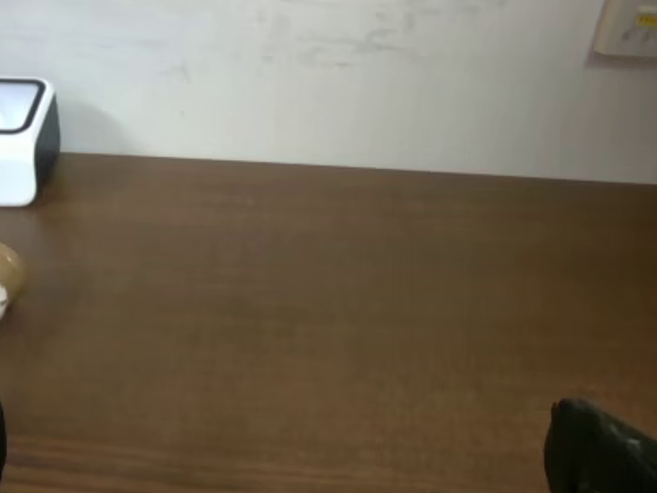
Depth check: which is nearer the camera, point (418, 285) or point (526, 28)?

Point (418, 285).

Depth check: which is nearer the camera, point (432, 326) or point (183, 12)?

Point (432, 326).

Depth check: which is nearer the camera, point (430, 478) or point (17, 81)?

Point (430, 478).

Please tell me the depth of point (250, 311) as seen from the camera. (in millimeters)

Around 394 millimetres.

Let me check the distance from point (183, 12) to point (526, 28). (in millimeters)

Around 342 millimetres.

Can you estimate how far point (432, 326) is from point (250, 311) in millimeters?

Around 129 millimetres.

